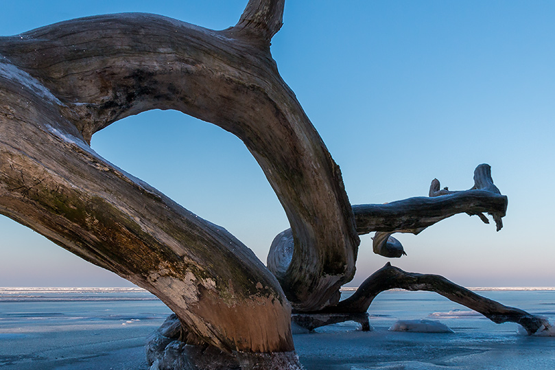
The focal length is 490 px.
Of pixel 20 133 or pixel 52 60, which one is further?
pixel 52 60

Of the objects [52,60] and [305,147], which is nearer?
[52,60]

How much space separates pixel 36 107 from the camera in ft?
7.41

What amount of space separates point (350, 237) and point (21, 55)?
3.00 m

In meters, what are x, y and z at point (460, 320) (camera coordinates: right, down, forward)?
(2.87, 2.14, 7.85)

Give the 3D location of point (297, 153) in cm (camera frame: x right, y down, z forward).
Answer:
(15, -24, 383)

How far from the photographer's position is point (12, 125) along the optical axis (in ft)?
6.80

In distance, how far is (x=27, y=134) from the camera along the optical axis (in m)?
2.09

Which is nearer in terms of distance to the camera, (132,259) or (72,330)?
(132,259)

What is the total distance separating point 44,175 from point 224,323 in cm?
108

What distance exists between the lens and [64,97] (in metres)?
2.74

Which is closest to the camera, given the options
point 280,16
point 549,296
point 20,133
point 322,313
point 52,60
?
point 20,133

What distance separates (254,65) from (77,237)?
6.21 ft

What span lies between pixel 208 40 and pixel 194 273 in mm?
1757

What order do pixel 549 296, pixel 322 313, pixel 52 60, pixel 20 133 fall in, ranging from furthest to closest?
pixel 549 296 > pixel 322 313 > pixel 52 60 > pixel 20 133

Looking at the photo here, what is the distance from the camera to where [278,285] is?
2.65 metres

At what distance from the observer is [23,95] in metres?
2.24

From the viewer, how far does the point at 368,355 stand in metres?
3.90

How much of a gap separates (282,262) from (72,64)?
366 cm

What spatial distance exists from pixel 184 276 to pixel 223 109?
5.46 ft

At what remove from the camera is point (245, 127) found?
3796mm

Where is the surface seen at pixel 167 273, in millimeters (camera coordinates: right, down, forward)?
(-520, 419, 2277)

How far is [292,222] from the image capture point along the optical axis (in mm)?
4501
